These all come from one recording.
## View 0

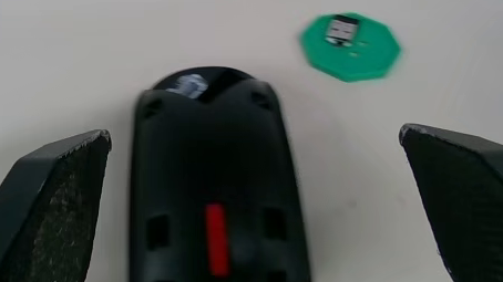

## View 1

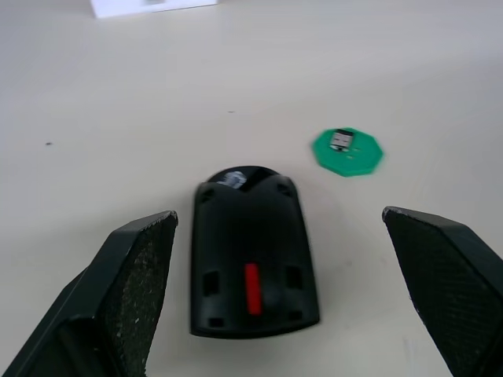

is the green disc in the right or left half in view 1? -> right
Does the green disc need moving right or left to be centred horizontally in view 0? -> left
